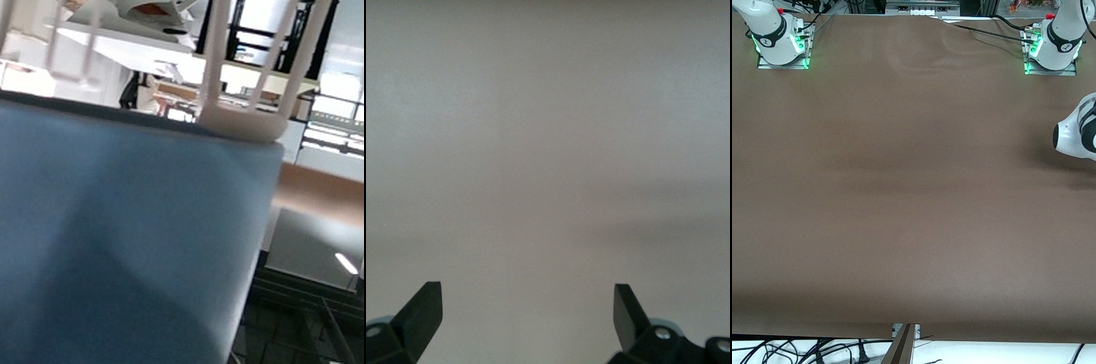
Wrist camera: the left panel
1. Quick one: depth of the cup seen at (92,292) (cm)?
Roughly 8.9 cm.
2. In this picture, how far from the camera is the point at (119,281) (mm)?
Roughly 90 mm.
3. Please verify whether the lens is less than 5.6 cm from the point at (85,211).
No.
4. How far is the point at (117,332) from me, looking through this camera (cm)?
Roughly 9.3 cm.
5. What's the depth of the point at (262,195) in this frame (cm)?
Roughly 10.0 cm.
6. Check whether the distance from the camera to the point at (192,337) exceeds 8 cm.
Yes.
